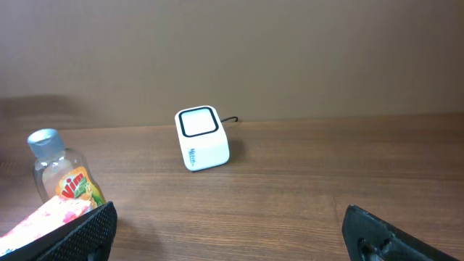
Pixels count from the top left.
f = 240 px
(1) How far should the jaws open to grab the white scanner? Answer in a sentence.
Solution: Side to side, the width of the white scanner is about 3.4 inches.
